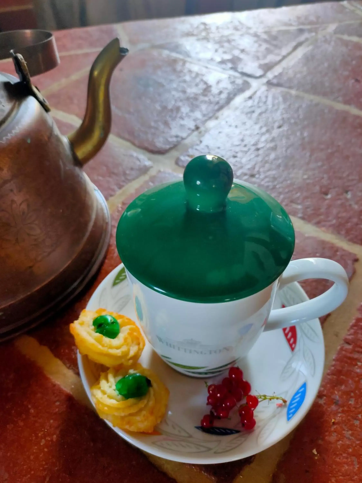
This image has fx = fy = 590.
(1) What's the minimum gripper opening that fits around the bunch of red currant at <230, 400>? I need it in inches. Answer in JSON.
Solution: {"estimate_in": 1.5}
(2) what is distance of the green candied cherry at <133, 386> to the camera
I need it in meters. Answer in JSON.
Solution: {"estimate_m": 0.346}
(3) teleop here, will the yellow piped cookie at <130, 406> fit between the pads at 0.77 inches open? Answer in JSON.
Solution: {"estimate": false}
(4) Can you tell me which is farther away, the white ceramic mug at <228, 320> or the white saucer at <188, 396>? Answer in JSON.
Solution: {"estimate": "white saucer"}
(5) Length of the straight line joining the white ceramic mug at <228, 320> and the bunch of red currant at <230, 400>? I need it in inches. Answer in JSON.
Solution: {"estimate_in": 2.8}
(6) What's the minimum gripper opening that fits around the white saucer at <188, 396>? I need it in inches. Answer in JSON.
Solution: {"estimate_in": 5.9}
